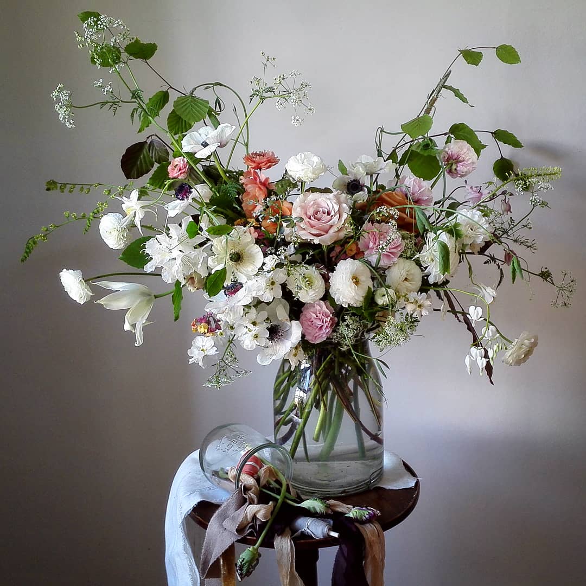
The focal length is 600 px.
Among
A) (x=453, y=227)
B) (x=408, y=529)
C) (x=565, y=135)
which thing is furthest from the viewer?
(x=408, y=529)

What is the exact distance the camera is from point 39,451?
1417 millimetres

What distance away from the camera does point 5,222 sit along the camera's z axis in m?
1.33

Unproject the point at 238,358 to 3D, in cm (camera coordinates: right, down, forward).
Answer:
(-13, 16, 148)

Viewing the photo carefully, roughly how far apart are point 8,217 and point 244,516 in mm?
863

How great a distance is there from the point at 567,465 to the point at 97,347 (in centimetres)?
110

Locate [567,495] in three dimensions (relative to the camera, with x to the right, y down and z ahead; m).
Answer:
(0.61, 0.45, 1.35)

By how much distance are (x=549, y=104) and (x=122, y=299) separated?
0.95 metres

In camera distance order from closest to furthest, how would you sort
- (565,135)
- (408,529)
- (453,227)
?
(453,227) < (565,135) < (408,529)

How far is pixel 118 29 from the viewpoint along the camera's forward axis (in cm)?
131

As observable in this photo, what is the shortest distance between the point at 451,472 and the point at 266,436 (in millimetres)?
446

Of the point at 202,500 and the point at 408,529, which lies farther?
the point at 408,529

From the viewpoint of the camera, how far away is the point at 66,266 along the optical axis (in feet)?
4.51

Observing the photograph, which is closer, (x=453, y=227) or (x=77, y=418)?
(x=453, y=227)

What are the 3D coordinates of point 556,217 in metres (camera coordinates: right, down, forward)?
(0.56, -0.16, 1.28)

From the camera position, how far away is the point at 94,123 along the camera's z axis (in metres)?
1.36

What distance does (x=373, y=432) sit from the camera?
1026 millimetres

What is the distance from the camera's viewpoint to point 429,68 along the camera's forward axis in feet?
4.25

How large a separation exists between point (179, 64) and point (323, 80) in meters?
0.33

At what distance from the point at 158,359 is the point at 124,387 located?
0.34 ft

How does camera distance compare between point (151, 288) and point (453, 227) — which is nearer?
point (453, 227)

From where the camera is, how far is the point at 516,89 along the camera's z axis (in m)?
1.25

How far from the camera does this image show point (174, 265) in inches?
32.9
